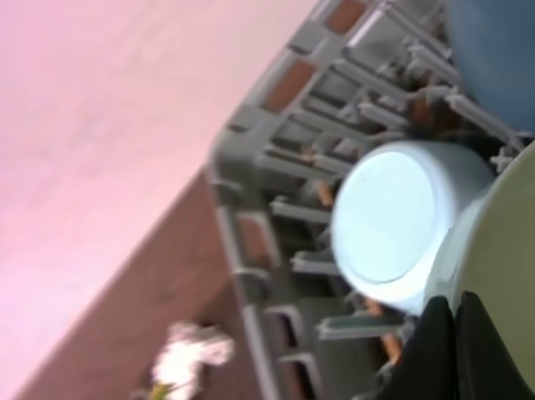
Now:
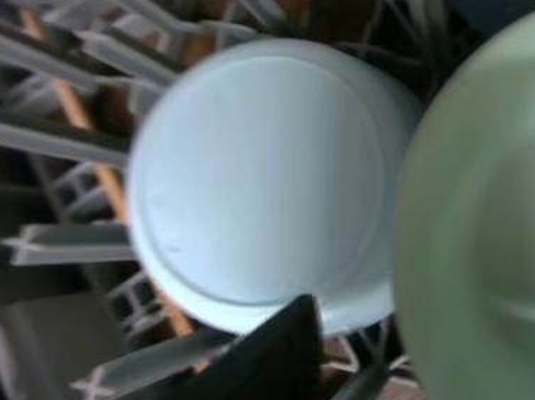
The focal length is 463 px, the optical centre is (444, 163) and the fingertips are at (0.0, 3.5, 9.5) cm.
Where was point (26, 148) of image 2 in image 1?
[306, 218]
